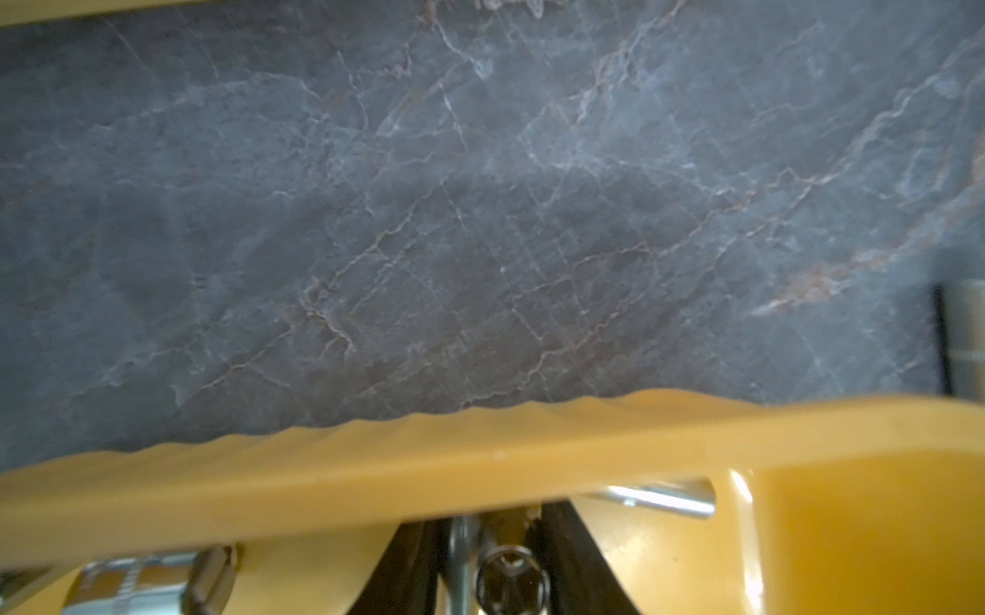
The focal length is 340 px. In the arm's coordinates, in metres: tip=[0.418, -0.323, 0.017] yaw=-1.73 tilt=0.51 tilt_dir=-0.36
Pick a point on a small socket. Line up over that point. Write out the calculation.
Small socket: pixel (511, 582)
Where the gripper would land: (489, 506)
Gap right in the picture: about 0.003 m
Gap up in the picture: about -0.004 m
Picture right, in the arm's axes = (cos(yaw), sin(yaw)) = (cos(-1.73), sin(-1.73)) = (-0.159, -0.987)
Picture up, in the arm's axes = (-sin(yaw), cos(yaw)) = (0.987, -0.159)
Move = gap right * picture right + gap up * picture up = 0.003 * (-0.159, -0.987) + (-0.004) * (0.987, -0.159) = (-0.004, -0.002) m
Target = tip + move = (0.418, -0.323) + (-0.004, -0.002) = (0.414, -0.325) m
Length of the move = sqrt((-0.004)^2 + (-0.002)^2) = 0.004 m
Lined up before moving (within 0.02 m)? 0.004 < 0.02, so yes
